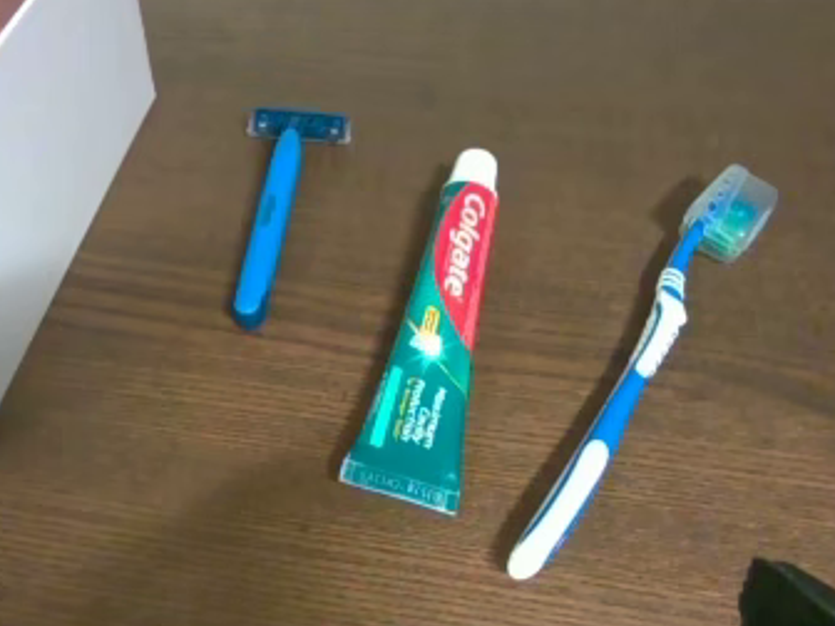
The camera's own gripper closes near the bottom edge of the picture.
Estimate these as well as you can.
How much more forward travel do the fingers need to be level with the toothbrush @ (726,217)?
212 millimetres
how far is the hand from the toothpaste tube @ (406,455) at the finger tips
143 millimetres
How far must the end effector travel sideways and vertically to aim directly at the blue razor @ (296,125)?
Left by 9 millimetres, then up by 4 millimetres
For alignment with the toothbrush @ (726,217), is a left correction of the hand required? Return a boolean.
False
